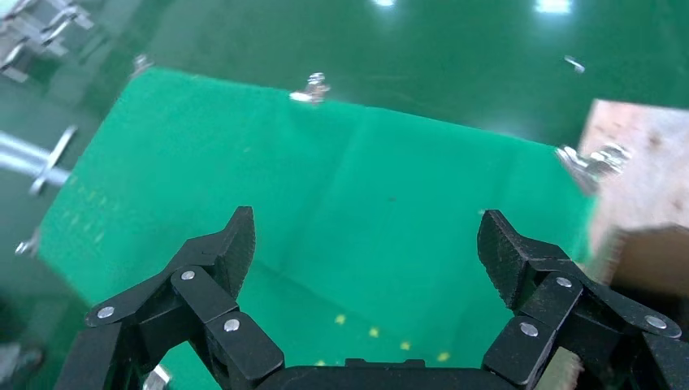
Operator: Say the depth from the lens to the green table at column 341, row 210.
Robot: 57.7 cm
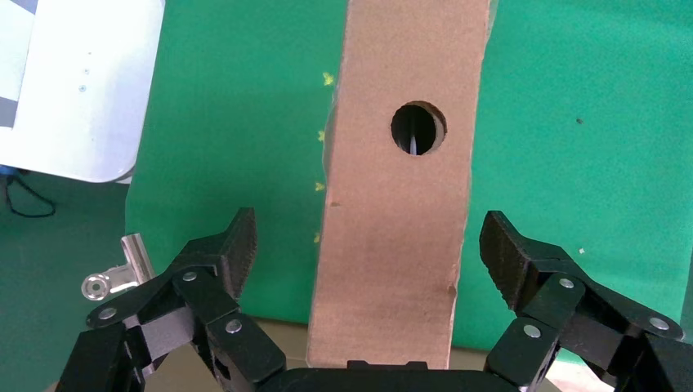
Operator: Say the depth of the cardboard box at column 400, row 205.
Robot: 13.1 cm
